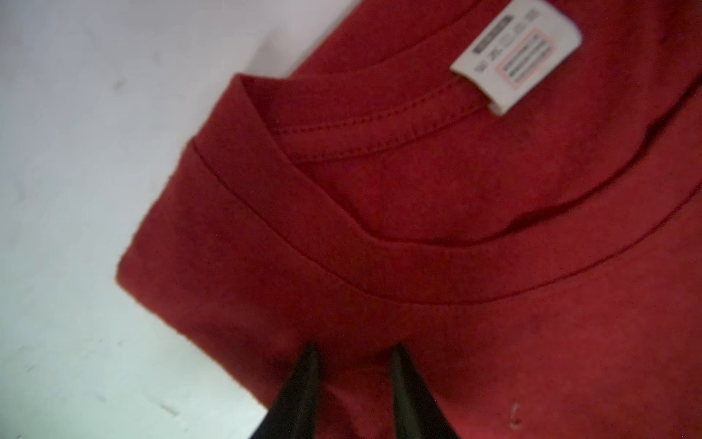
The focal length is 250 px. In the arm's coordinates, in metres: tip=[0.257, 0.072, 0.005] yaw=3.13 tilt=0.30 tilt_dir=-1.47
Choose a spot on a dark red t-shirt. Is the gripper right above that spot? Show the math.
Dark red t-shirt: pixel (417, 190)
Spot straight below the gripper: (353, 357)
Gap right in the image ≈ 0.021 m
Gap up in the image ≈ 0.060 m
Image right, in the arm's axes = (cos(yaw), sin(yaw)) = (cos(3.13), sin(3.13)) = (-1.000, 0.012)
Image up, in the arm's axes = (-sin(yaw), cos(yaw)) = (-0.012, -1.000)
Move = gap right · image right + gap up · image up = 0.021 · (-1.000, 0.012) + 0.060 · (-0.012, -1.000) = (-0.022, -0.060) m
New position = tip + move = (0.257, 0.072) + (-0.022, -0.060) = (0.235, 0.012) m
Distance to move = √((-0.022)² + (-0.060)²) = 0.064 m
Lined up (within 0.02 m)? 0.064 ≥ 0.02, so no
